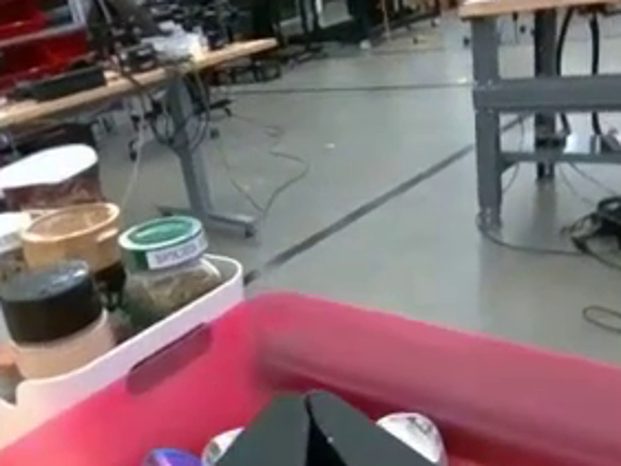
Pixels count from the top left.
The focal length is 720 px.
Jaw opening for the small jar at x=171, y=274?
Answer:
The small jar at x=171, y=274: about 46 millimeters.
